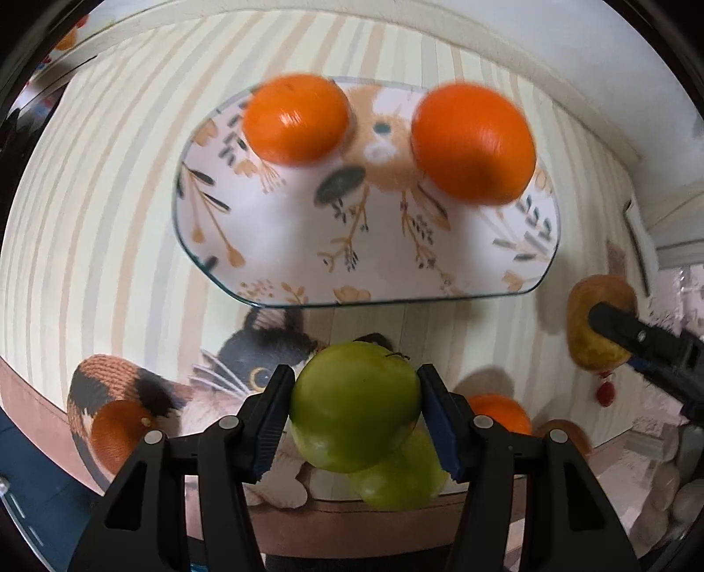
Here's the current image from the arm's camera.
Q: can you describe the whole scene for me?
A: a black gripper is holding a round green fruit above a table covered with a striped cloth that has cats printed on it. behind it is a white plate with a floral pattern and two orange fruits on it. more round items sit around the table, including another green fruit, and a second black gripper is holding a brownish-yellow one on the right.
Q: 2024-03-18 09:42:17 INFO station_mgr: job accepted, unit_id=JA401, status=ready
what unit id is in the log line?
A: the unit id is JA401.
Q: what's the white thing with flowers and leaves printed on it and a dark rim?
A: it's a plate.
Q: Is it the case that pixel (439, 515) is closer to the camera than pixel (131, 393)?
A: nope
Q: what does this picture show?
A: it shows a gripper holding a green fruit over a striped, cat-print table covering, with a floral plate of orange fruits and other round items around it.
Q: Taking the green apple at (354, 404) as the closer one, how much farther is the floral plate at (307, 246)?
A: Along the optical axis, the floral plate at (307, 246) is offset behind the green apple at (354, 404) by 6.5 centimeters.
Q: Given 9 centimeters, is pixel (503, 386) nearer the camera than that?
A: nope
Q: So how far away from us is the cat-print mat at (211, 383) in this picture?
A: From where the picture was taken, the cat-print mat at (211, 383) is about 15.2 centimeters away.
